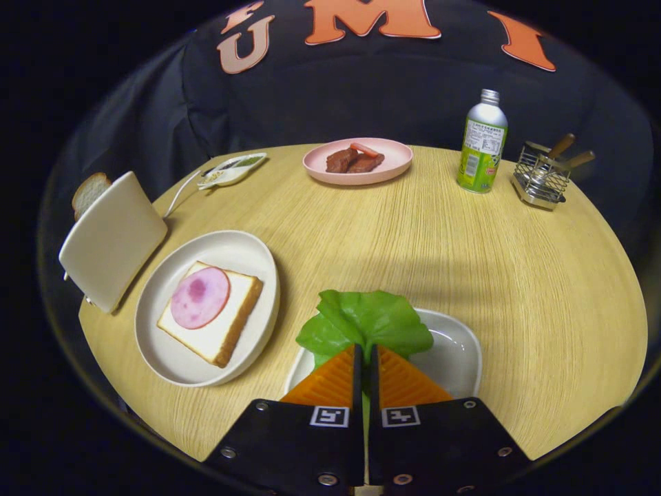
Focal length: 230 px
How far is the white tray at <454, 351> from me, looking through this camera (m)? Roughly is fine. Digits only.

0.15

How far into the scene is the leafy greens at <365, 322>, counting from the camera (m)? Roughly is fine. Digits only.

0.15

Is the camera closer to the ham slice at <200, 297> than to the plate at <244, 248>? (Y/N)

Y.

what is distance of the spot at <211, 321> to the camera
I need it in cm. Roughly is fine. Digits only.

18

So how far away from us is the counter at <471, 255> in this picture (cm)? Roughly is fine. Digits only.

22

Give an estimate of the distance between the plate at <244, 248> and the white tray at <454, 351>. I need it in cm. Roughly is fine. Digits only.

26

